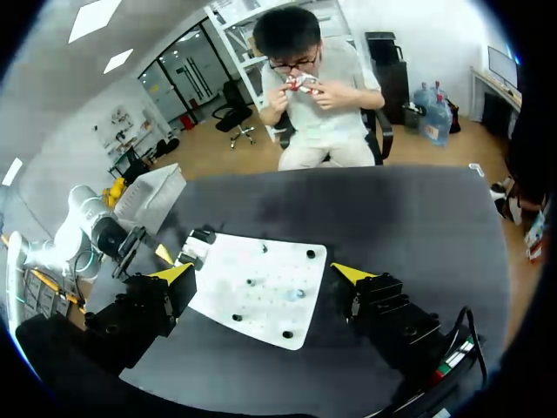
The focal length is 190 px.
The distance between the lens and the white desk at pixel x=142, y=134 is 385.8 centimeters.
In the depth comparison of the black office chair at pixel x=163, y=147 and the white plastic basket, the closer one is the white plastic basket.
